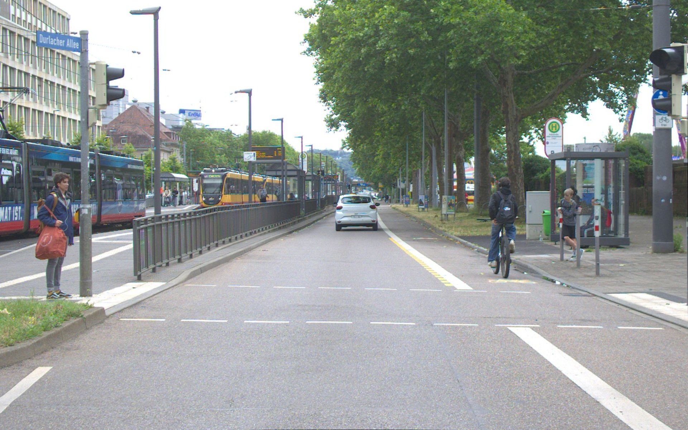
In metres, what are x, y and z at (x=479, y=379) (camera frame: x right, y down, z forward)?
(1.11, 1.35, 9.91)

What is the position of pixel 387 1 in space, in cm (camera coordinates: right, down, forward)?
(190, -871, 5142)

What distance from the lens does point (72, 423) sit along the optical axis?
26.2 feet

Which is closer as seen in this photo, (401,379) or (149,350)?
(401,379)

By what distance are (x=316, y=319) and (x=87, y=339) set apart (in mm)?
3054

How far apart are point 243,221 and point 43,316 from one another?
19798 millimetres

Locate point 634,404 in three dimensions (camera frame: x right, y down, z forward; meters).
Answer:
(2.09, 1.37, 8.75)

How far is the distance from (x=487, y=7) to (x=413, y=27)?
2.77m

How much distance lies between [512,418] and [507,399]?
732mm

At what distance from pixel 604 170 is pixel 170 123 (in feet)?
53.7

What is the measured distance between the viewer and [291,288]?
18678 mm

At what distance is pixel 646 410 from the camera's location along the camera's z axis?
8.64m

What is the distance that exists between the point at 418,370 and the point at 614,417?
7.69 feet

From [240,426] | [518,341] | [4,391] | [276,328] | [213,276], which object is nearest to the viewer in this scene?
[240,426]

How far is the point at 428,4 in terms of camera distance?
45090 mm

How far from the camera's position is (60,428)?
311 inches

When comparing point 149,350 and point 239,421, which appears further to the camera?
point 149,350

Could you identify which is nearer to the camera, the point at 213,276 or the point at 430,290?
the point at 430,290

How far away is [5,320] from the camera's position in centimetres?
1154

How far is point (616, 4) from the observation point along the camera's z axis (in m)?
43.5

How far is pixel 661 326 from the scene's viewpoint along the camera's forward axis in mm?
14094

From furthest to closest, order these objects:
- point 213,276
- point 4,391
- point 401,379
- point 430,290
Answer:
point 213,276, point 430,290, point 401,379, point 4,391

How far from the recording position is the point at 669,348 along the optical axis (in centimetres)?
1204
